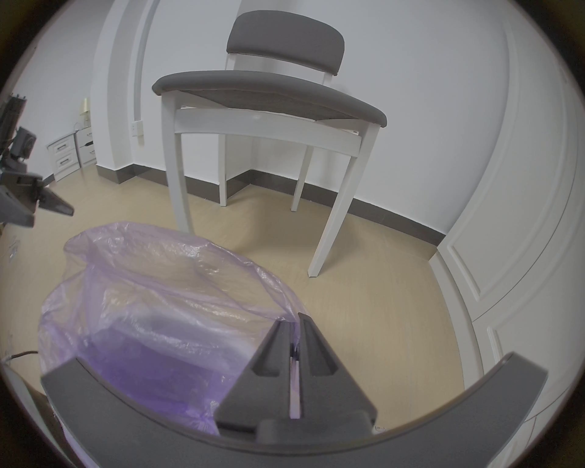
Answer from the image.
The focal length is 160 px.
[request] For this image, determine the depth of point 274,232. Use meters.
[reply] 0.599
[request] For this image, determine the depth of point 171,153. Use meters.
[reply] 0.204
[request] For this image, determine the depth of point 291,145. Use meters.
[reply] 0.740
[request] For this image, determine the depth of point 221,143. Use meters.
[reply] 0.505
